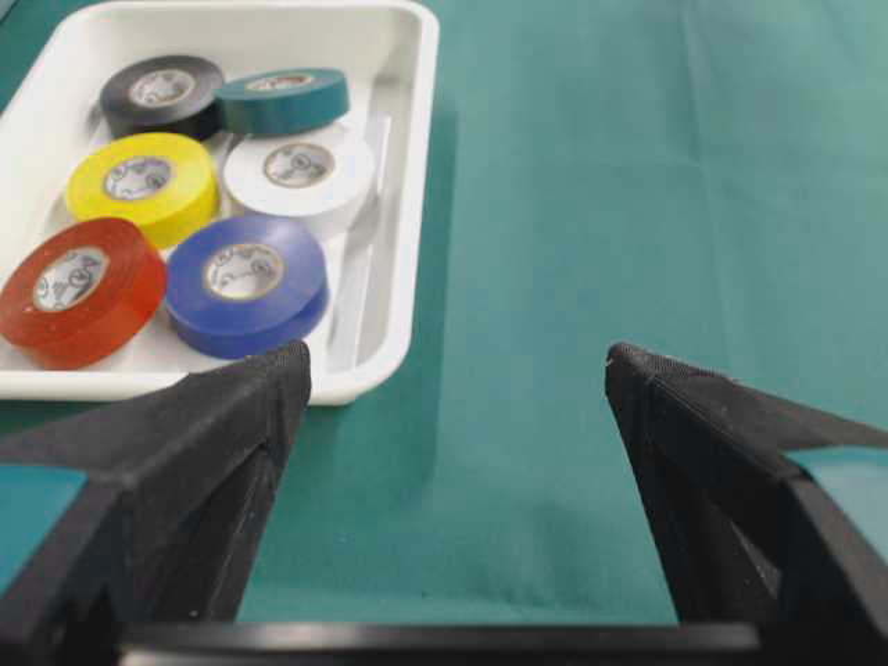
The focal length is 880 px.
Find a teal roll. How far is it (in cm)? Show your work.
Position in the image: (287, 100)
Endpoints: (220, 110), (347, 94)
Apparent size = √((347 - 220)² + (110 - 94)²) = 128 px
True size ≈ 6.8 cm
Depth = focal length · true size / apparent size = 880 · 6.8 / 128 = 46.8 cm
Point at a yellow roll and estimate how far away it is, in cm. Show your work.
Position in the image: (153, 181)
Endpoints: (83, 161), (216, 207)
Apparent size = √((216 - 83)² + (207 - 161)²) = 141 px
True size ≈ 7.7 cm
Depth = focal length · true size / apparent size = 880 · 7.7 / 141 = 48.1 cm
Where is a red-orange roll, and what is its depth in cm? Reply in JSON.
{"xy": [85, 292], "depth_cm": 40.1}
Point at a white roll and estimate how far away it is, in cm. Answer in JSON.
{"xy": [312, 176], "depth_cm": 46.3}
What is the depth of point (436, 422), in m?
0.376
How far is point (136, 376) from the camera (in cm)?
34.3
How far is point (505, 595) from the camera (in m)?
0.323
